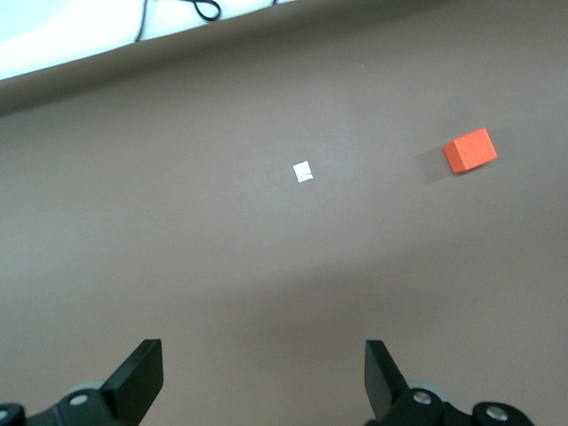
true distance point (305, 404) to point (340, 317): 16.0 centimetres
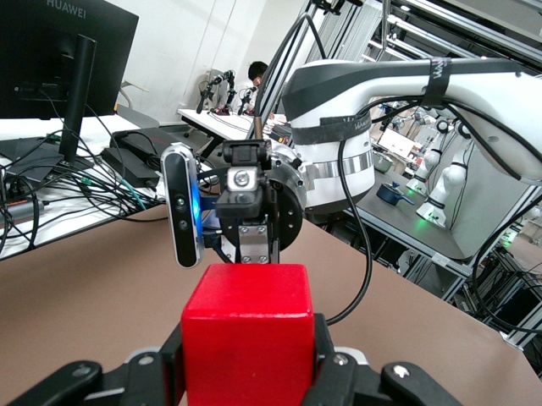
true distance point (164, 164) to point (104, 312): 38.0 centimetres
